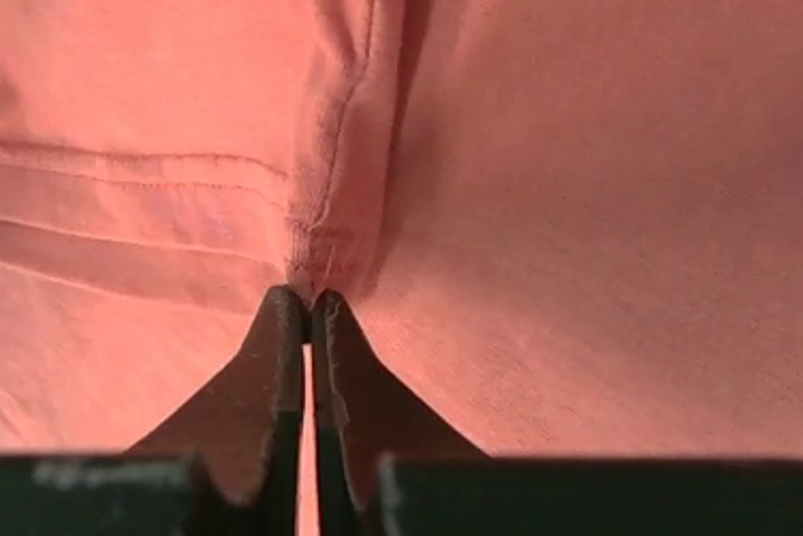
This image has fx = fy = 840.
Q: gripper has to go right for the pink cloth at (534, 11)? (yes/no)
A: Yes.
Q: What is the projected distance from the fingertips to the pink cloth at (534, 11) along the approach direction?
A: Something like 0.021 m.
